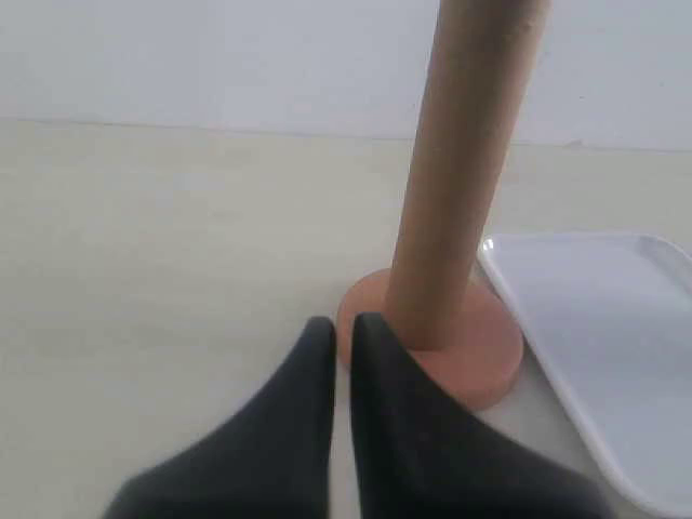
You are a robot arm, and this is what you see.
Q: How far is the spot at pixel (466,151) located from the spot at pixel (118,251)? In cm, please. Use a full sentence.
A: The real-world distance between the spot at pixel (466,151) and the spot at pixel (118,251) is approximately 32.2 cm.
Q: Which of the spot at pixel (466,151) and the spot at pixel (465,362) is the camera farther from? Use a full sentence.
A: For the spot at pixel (466,151) versus the spot at pixel (465,362), the deeper object is the spot at pixel (465,362).
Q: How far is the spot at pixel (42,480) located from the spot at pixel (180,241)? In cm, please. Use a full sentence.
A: distance from the spot at pixel (42,480) to the spot at pixel (180,241) is roughly 22.6 cm
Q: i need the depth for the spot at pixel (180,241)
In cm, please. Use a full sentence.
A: Seen from the camera, the spot at pixel (180,241) lies at a depth of 47.2 cm.
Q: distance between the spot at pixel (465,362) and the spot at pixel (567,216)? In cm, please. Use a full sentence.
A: As the crow flies, the spot at pixel (465,362) to the spot at pixel (567,216) is 28.2 cm.
